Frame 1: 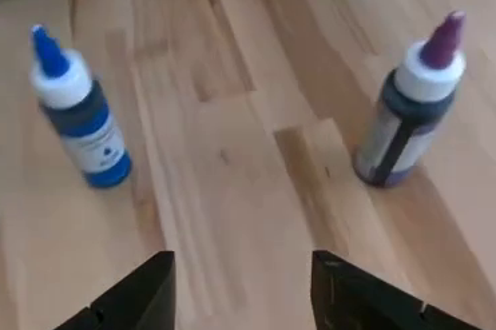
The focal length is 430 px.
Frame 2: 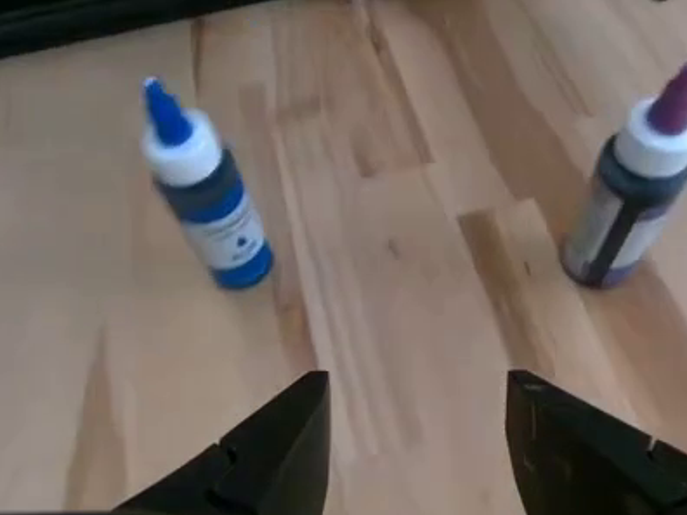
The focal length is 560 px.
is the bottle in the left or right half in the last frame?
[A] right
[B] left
[B]
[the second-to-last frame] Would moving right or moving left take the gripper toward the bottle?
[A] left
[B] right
[A]
